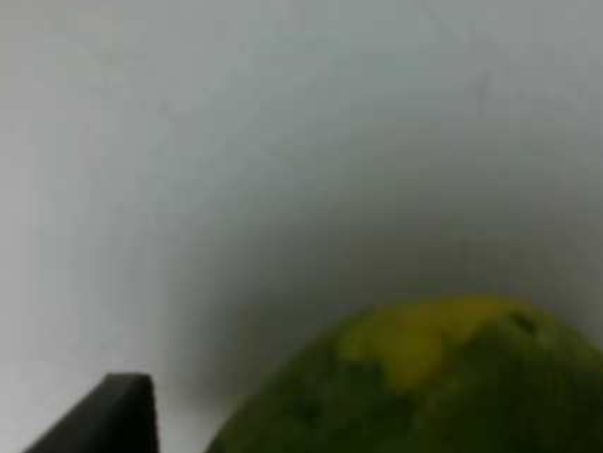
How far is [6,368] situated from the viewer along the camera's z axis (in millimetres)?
143

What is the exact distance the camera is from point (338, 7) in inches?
4.87

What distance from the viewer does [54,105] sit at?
0.132 meters

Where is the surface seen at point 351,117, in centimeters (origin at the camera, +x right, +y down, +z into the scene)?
(0.7, -1.6, 12.7)

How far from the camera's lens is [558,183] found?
12.5 centimetres

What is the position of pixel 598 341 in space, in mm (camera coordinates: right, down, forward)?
(46, 18, 132)

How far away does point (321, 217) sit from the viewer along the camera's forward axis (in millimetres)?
131

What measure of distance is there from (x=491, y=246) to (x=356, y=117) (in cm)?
2.9

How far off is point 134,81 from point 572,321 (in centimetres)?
7.6

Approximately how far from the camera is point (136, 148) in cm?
13.2

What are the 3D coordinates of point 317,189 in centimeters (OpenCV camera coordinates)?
(0.2, -0.6, 13.0)

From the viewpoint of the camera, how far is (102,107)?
131mm

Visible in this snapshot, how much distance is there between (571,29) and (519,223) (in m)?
0.029

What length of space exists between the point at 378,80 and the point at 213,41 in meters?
0.025

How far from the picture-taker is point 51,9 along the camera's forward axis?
5.07 inches

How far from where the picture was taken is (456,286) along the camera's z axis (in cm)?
13.2

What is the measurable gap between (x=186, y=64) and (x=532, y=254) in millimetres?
60

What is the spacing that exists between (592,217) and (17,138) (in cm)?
8.8
